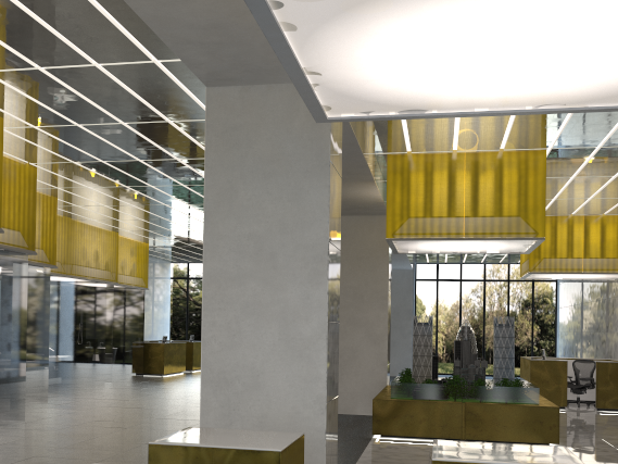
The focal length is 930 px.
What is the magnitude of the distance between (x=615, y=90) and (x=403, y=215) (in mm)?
11906

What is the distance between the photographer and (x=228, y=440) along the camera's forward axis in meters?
8.97

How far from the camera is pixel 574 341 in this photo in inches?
1695

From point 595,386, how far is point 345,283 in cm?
907

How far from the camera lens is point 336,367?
41.1 ft

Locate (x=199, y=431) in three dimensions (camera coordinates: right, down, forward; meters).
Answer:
(-1.16, 2.11, 9.62)

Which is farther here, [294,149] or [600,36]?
[294,149]

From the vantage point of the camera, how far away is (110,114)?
632 inches

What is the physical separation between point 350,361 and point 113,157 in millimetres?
9088

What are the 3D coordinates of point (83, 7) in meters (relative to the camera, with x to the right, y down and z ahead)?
(-2.58, -2.57, 10.62)

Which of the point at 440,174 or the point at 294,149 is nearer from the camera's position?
the point at 294,149

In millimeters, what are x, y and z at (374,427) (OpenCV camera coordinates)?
(1329, 4087, 19453)

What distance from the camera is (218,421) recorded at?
38.2 ft

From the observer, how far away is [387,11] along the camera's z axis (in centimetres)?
571

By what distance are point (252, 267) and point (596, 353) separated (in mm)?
27885

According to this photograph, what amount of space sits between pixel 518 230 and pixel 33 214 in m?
10.6

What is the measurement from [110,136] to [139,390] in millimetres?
15682

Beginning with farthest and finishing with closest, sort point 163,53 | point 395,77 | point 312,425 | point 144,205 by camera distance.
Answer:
point 144,205
point 163,53
point 312,425
point 395,77

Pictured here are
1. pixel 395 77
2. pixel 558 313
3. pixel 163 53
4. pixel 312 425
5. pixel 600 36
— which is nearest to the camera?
pixel 600 36

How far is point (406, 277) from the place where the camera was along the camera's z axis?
47.6m

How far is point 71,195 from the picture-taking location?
25.6m

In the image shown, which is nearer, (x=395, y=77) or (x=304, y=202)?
(x=395, y=77)

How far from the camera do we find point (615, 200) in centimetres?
2639
